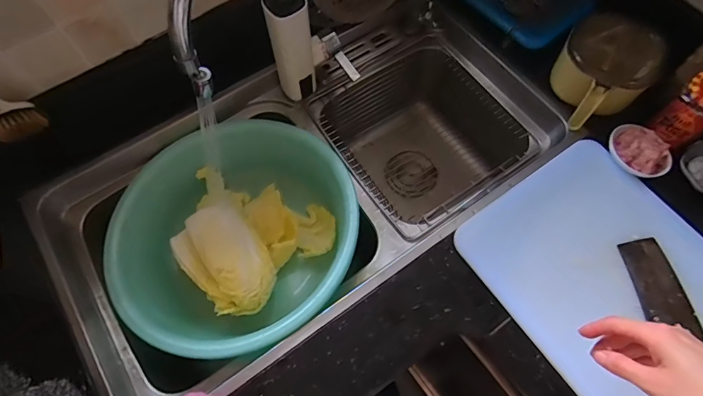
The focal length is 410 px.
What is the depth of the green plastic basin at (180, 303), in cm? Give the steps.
Edge pixels: (104, 240), (357, 238)
Real span ≈ 40.9 cm
Apparent span = √((357 − 104)² + (240 − 238)²) = 253 px
Depth = focal length × real span ÷ apparent span = 410 × 40.9 ÷ 253 = 66.3 cm
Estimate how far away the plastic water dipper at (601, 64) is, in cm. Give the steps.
Edge pixels: (567, 124), (666, 40)
Real span ≈ 21.0 cm
Apparent span = √((666 − 567)² + (124 − 40)²) = 130 px
Depth = focal length × real span ÷ apparent span = 410 × 21.0 ÷ 130 = 66.2 cm
